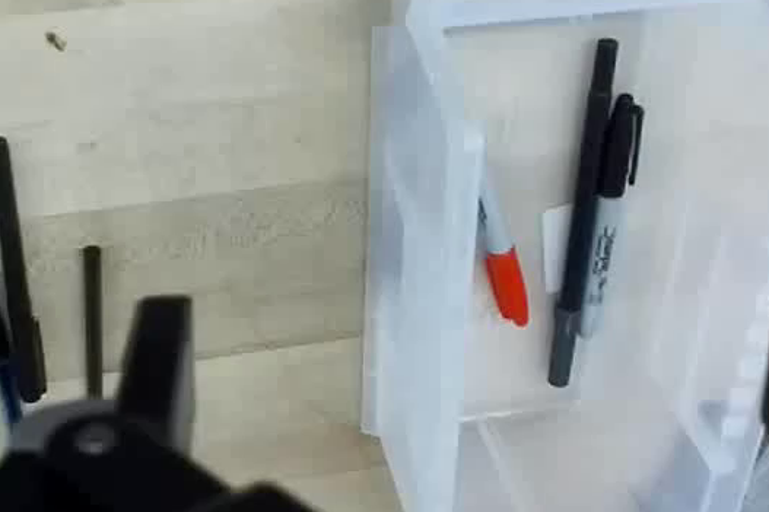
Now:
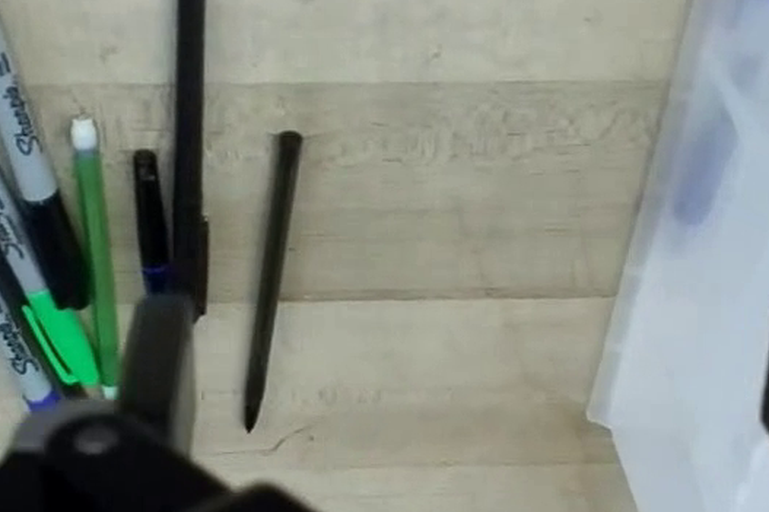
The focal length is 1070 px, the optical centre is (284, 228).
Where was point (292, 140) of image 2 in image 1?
[94, 251]
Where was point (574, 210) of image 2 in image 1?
[318, 276]
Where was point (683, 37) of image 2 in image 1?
[369, 144]
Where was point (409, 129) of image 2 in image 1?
[181, 232]
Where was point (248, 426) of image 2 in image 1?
hidden
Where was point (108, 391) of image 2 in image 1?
out of view
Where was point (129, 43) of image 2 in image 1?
out of view
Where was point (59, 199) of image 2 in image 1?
out of view
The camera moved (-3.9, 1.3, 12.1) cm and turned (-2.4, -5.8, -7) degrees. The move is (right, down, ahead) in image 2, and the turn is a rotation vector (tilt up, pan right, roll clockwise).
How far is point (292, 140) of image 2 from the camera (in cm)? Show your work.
Match in image 1: (94, 251)
Lens distortion: small
With the camera's turn undone = (94, 251) rotated by (2.4, 5.8, 7) degrees = (205, 190)
Shift in x = 205 − 292 = -87 px
Pixels from centre = 205 − 284 = -79 px
Depth = (focal length × move right − pixels from centre × move ahead) ÷ shift = (1070 × (-3.9) − (-79) × 12.1) ÷ (-87) = (-4173 − (-955.9)) ÷ (-87) = -3217.1 ÷ (-87) = 37.0 cm
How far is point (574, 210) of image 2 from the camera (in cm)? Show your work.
Match in image 1: (318, 276)
Lens distortion: small
With the camera's turn undone = (318, 276) rotated by (2.4, 5.8, 7) degrees = (423, 242)
Shift in x = 423 − 574 = -151 px
Pixels from centre = 423 − 284 = 139 px
Depth = (focal length × move right − pixels from centre × move ahead) ÷ shift = (1070 × (-3.9) − 139 × 12.1) ÷ (-151) = (-4173 − 1681.9) ÷ (-151) = -5854.9 ÷ (-151) = 38.8 cm
